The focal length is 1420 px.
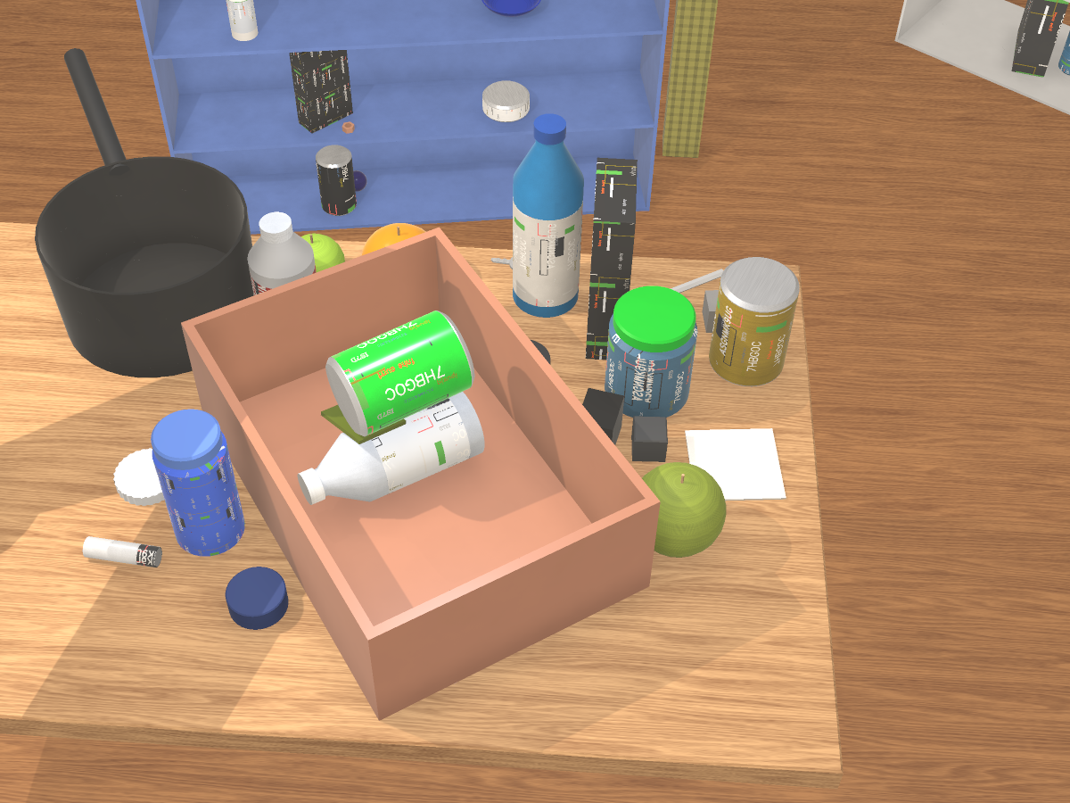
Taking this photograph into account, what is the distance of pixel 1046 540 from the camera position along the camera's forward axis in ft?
7.259

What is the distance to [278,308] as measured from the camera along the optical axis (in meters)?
1.308

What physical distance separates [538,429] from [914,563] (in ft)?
3.518

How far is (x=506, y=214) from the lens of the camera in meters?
2.693

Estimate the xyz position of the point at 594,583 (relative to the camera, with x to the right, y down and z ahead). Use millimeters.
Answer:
(49, 151, 1178)

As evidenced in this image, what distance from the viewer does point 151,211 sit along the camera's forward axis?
1476mm

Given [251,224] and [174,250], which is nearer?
[174,250]

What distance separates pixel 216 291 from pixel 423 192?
1.421 metres

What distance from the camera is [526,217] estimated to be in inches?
53.50

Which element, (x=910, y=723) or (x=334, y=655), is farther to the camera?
(x=910, y=723)

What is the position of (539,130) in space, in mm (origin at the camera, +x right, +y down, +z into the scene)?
(4, -247, 1303)

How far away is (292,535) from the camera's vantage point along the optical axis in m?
1.176

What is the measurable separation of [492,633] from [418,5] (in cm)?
158.2

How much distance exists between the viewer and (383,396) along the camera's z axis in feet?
3.900

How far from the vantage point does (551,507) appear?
1285 millimetres

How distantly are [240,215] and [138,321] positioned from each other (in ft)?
0.540

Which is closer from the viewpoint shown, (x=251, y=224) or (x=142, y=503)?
(x=142, y=503)
